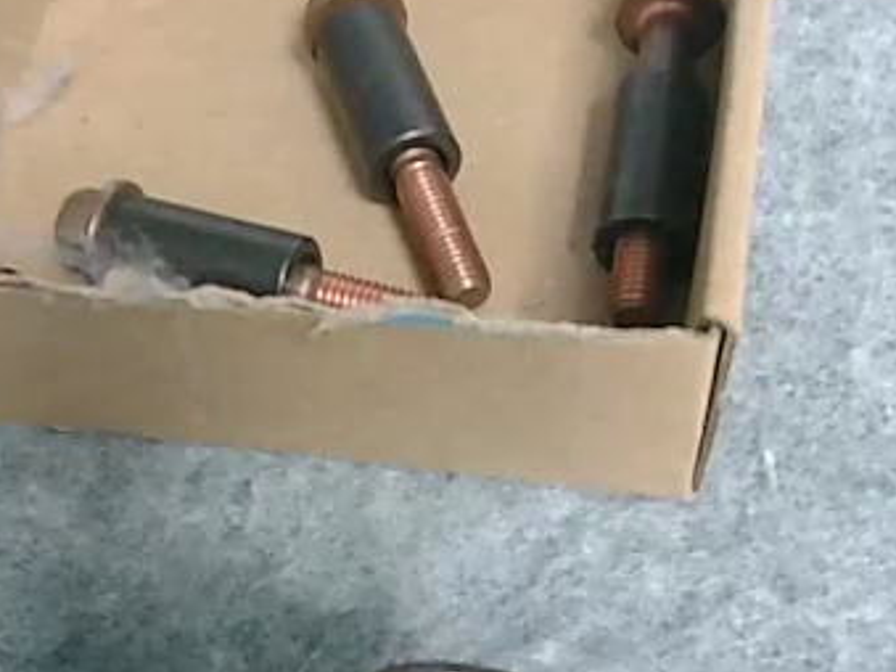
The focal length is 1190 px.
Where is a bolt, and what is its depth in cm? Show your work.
Pixel: (360, 46)
Edges: (358, 155), (447, 122)
Size in pixels = sqrt((447 - 358)**2 + (155 - 122)**2) = 95 px
Actual size ~ 1.7 cm
Distance = focal length * actual size / size in pixels = 1190 * 1.7 / 95 = 21.3 cm
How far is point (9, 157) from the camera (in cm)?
23.3
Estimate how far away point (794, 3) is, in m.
0.247
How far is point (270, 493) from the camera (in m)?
0.203
